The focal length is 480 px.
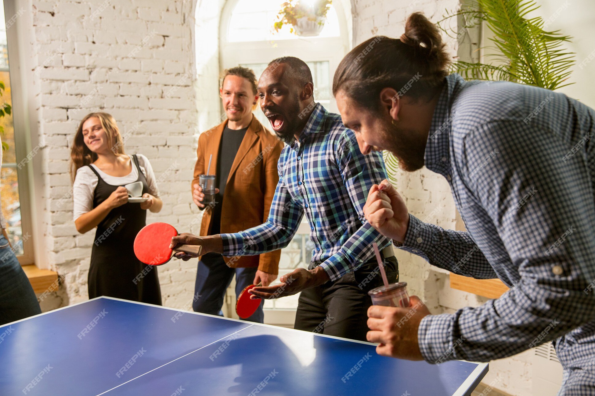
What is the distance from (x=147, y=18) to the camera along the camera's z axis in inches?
145

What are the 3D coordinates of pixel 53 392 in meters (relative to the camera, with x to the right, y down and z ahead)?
(-0.70, 0.56, 1.37)

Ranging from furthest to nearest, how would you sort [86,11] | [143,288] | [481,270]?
[86,11], [143,288], [481,270]

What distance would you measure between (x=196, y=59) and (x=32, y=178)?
1561 millimetres

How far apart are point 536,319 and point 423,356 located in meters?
0.24

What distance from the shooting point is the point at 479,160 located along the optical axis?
2.91ft

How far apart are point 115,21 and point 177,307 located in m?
2.28

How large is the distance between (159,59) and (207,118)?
0.62m

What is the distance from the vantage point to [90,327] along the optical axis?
1924mm

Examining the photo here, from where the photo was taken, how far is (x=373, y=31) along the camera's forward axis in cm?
355

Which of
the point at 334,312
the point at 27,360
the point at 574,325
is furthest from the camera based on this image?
the point at 334,312

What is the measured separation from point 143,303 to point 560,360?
1742 mm

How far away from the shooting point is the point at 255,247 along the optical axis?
2.13 m

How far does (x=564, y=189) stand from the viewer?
0.82 m

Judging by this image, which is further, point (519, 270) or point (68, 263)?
point (68, 263)

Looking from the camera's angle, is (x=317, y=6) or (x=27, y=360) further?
(x=317, y=6)

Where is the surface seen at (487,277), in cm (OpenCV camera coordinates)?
(56, 23, 140)

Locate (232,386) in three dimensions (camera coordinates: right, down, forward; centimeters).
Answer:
(-18, 54, 136)

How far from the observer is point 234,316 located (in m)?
4.18

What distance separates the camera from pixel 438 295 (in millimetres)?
3276

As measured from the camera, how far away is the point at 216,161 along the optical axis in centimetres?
307

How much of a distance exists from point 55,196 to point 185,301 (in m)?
1.30

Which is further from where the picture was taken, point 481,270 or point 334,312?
point 334,312
